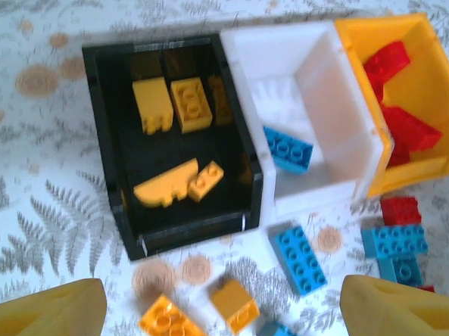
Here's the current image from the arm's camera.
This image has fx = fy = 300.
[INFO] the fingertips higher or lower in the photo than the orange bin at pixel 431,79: Lower.
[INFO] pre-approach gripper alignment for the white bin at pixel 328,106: Right by 0.117 metres, up by 0.007 metres.
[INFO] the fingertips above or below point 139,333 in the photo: Above.
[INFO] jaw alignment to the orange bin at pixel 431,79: Right by 0.235 metres, up by 0.033 metres.
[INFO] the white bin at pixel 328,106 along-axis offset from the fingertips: 0.251 metres.
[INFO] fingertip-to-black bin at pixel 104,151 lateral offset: Left by 0.087 metres.
